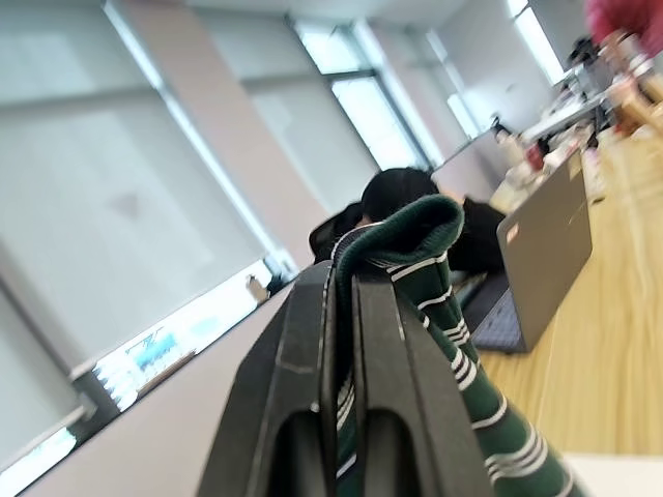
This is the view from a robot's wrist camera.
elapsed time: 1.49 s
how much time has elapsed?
1.49 seconds
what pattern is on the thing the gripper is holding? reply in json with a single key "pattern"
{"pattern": "stripes"}
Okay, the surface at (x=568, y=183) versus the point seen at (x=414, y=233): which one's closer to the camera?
point seen at (x=414, y=233)
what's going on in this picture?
a tilted view of a bright room where a dark gripper is holding up some fabric, with an open laptop on a wooden table and a dark-haired person behind it.
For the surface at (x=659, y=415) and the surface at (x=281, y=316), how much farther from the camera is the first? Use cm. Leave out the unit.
25.1
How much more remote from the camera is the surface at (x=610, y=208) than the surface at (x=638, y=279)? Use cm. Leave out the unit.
25.4
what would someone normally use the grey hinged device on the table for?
it's a laptop, normally used for computer work like typing and browsing.
